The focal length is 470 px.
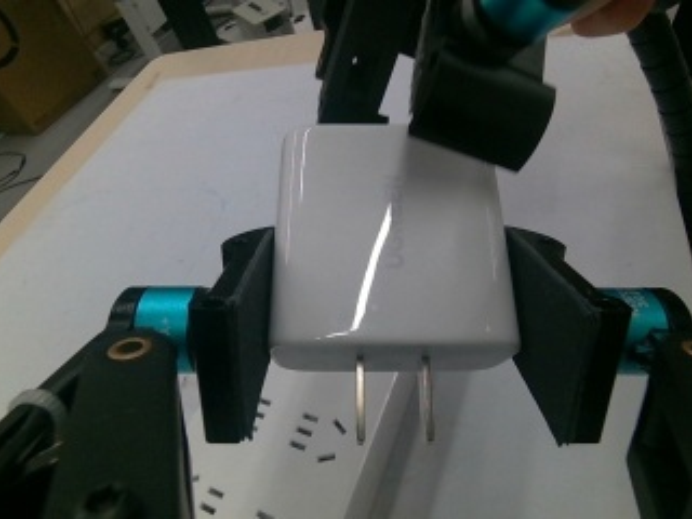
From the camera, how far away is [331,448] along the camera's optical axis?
0.638 ft

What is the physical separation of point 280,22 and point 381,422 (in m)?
2.004

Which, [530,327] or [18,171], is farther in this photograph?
[18,171]

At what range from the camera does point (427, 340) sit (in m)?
0.076

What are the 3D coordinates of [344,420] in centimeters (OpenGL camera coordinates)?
(0.0, -6.9, -20.1)

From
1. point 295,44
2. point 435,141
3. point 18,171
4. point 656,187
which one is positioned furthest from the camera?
point 18,171

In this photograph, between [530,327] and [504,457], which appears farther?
[504,457]

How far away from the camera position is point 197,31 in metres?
1.379

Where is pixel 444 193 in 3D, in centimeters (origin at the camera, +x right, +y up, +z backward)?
(1.8, 1.2, -8.7)

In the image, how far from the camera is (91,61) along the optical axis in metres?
2.464

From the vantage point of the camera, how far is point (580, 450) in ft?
0.646

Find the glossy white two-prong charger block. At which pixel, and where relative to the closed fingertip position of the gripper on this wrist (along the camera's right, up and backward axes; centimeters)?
[390, 254], offset (-0.2, 0.8, 3.2)

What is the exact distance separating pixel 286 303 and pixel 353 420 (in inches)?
5.39

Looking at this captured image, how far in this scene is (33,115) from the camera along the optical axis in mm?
2233

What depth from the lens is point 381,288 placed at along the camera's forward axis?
0.079m

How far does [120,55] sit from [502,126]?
3091mm

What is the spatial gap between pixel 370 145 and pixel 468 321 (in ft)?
0.126

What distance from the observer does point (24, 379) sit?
0.305 m
